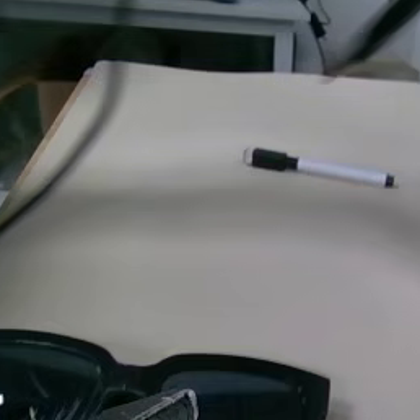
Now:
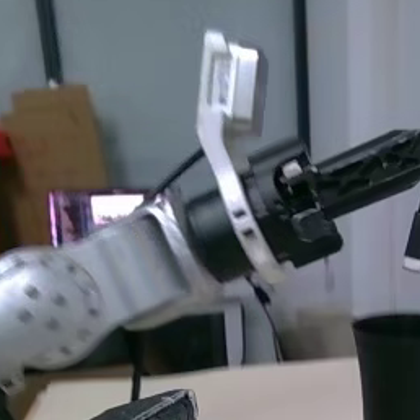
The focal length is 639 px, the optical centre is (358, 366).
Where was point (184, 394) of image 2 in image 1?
on the gripper
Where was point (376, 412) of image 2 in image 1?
out of view
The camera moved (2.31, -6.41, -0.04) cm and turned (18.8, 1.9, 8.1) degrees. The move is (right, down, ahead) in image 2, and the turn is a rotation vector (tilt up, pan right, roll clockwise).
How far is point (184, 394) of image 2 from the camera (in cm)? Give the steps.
Match in image 1: it moves with the camera, so can't triangulate
Estimated depth ≈ 9.6 cm
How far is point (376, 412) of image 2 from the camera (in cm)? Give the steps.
Match in image 1: out of view, so can't triangulate
Estimated depth ≈ 46.0 cm
